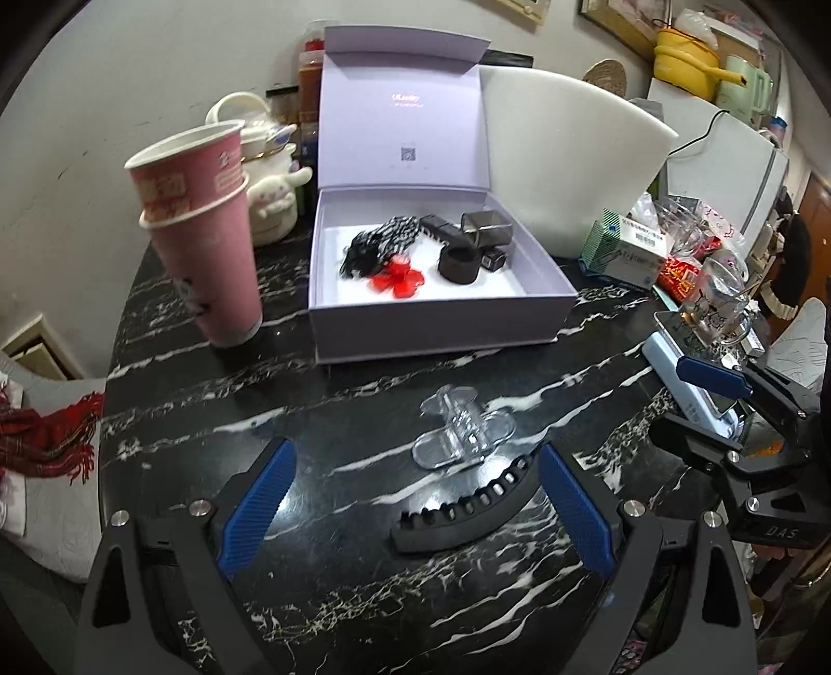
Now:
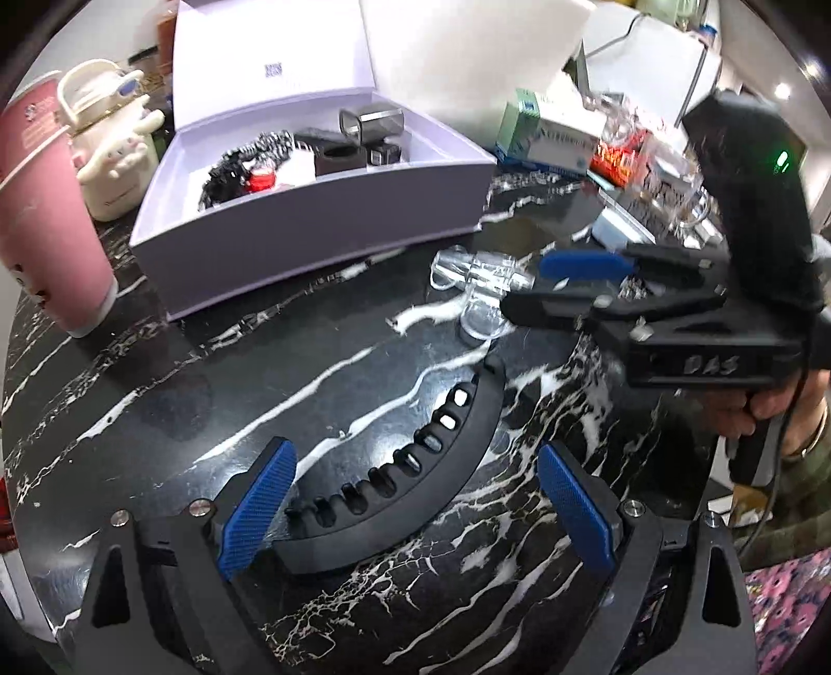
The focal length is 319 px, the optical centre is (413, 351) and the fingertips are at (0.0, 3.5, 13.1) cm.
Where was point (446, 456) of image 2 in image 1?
[506, 498]
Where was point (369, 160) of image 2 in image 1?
[481, 262]
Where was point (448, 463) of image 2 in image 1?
[506, 503]
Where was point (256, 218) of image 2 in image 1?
[403, 314]
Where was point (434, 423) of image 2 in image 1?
[501, 477]
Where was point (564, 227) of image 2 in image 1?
[621, 343]
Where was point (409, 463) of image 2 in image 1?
[482, 498]
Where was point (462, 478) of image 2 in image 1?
[511, 514]
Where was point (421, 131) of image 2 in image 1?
[524, 246]
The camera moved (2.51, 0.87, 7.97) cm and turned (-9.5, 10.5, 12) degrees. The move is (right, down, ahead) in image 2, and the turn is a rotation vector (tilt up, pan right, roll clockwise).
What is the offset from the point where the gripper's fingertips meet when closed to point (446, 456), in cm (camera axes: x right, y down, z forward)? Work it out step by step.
Same point in image 1: (506, 498)
Lens distortion: too large to triangulate
Depth by eye ≈ 11.7 cm
Right of the camera ≈ 1.3 cm
Down from the camera ≈ 4.0 cm
From the fingertips = (right, down, depth) − fingertips = (1.3, 4.0, 11.7) − (0.0, 3.5, 13.1) = (1.3, 0.5, -1.4) cm
Is that point where the fingertips would close? yes
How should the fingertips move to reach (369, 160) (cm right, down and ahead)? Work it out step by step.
Same point in image 1: (481, 262)
Lens distortion: too large to triangulate
Depth by eye ≈ 25.1 cm
Right of the camera ≈ -4.1 cm
Down from the camera ≈ -17.4 cm
From the fingertips = (right, down, depth) − fingertips = (-4.1, -17.4, 25.1) − (0.0, 3.5, 13.1) = (-4.1, -20.9, 12.0) cm
Is that point where the fingertips would close? no
